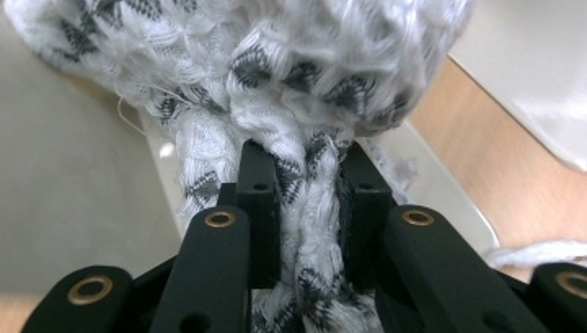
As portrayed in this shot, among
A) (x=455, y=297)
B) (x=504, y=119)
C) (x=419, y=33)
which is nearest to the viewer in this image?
(x=455, y=297)

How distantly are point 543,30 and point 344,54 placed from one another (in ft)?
0.276

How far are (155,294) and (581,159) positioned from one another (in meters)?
0.118

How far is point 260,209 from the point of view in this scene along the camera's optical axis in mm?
82

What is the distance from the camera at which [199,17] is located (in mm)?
93

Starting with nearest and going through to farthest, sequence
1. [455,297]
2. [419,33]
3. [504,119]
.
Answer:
[455,297], [419,33], [504,119]

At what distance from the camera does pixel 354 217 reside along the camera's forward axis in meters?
0.083

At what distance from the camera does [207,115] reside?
105mm

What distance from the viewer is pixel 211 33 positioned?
94mm

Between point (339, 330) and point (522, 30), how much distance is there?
0.377 ft

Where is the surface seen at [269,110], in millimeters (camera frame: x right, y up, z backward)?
(-6, 15, -95)

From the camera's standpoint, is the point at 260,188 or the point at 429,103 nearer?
the point at 260,188

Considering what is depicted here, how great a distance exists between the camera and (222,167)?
0.104 meters

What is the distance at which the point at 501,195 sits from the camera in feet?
0.342

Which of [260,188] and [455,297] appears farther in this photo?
[260,188]

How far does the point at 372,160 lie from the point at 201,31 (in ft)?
0.193

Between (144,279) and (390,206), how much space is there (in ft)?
0.182

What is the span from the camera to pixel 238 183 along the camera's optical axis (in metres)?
0.084

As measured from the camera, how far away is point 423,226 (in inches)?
2.96

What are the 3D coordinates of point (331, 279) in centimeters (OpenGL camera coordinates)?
(0.9, -2.8, -8.6)

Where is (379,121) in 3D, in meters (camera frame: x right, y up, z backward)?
(0.022, 0.011, -0.091)

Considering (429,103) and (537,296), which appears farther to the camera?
(429,103)

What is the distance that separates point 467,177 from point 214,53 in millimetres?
82
